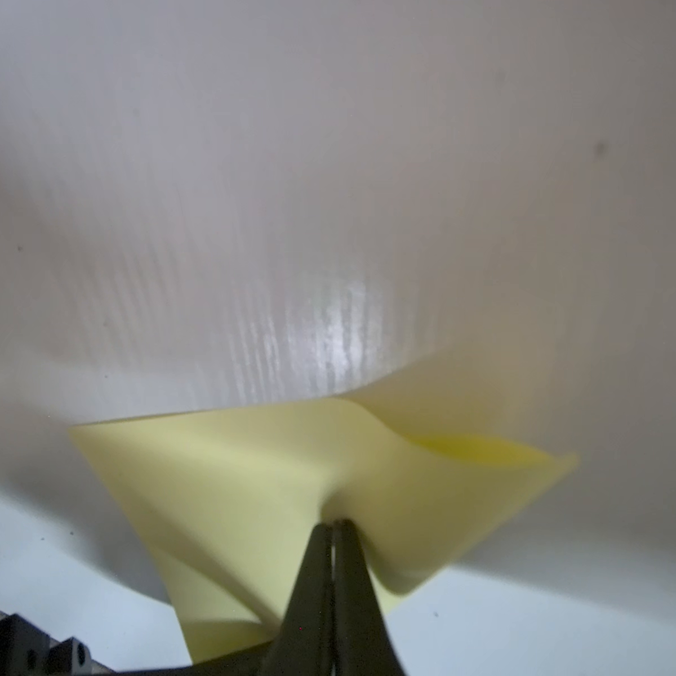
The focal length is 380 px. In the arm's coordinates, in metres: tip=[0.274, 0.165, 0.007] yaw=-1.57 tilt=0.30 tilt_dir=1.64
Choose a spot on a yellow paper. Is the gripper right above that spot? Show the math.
Yellow paper: at (248, 468)
Where the gripper would land: (333, 537)
Offset right in the picture ≈ -0.022 m
Offset up in the picture ≈ 0.017 m
Picture right, in the arm's axes = (cos(yaw), sin(yaw)) = (cos(-1.57), sin(-1.57)) = (0.001, -1.000)
Picture up, in the arm's axes = (-sin(yaw), cos(yaw)) = (1.000, 0.001)
Move = offset right × picture right + offset up × picture up = -0.022 × (0.001, -1.000) + 0.017 × (1.000, 0.001) = (0.017, 0.022) m
Goal = tip + move = (0.274, 0.165) + (0.017, 0.022) = (0.291, 0.187) m
Distance to move = √(0.017² + 0.022²) = 0.028 m
Lined up (within 0.02 m)? 0.028 ≥ 0.02, so no
